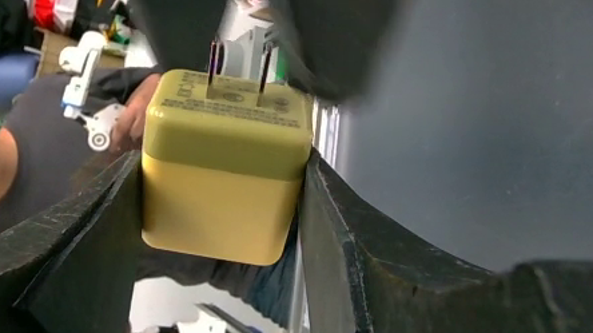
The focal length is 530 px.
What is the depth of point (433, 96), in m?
0.567
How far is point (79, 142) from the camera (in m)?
1.236
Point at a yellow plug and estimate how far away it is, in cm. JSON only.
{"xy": [226, 146], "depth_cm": 12.5}
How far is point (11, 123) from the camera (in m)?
1.330
